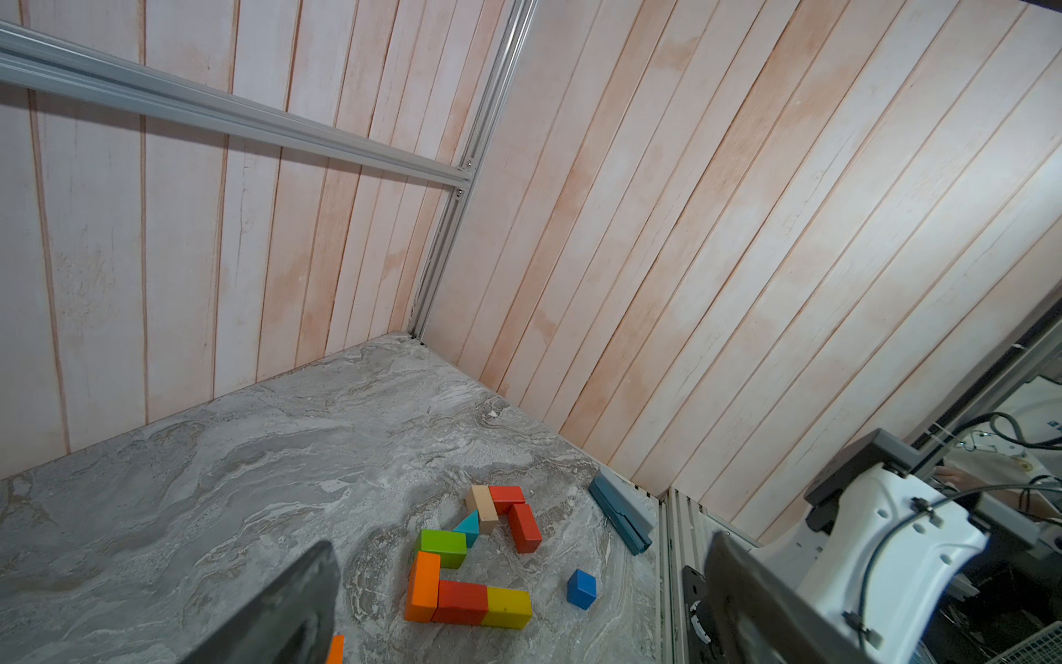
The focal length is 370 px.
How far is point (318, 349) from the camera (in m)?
0.695
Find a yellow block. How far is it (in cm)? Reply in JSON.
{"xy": [506, 602], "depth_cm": 44.5}
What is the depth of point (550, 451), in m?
0.778
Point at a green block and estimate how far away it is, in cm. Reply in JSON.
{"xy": [440, 543], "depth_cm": 47.0}
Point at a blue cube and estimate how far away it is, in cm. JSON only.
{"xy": [581, 584], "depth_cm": 51.0}
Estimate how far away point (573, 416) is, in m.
0.908
